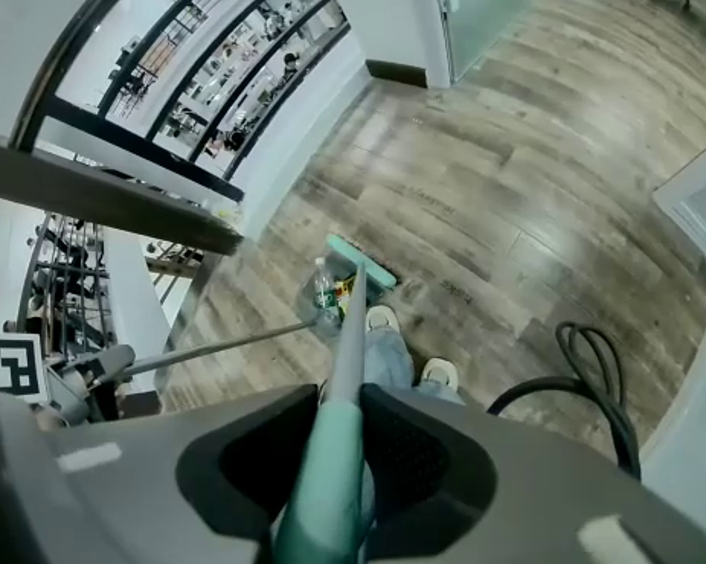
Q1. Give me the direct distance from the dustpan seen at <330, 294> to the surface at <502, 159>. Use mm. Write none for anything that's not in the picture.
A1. 762

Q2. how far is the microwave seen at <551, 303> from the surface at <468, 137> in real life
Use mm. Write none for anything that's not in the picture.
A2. none

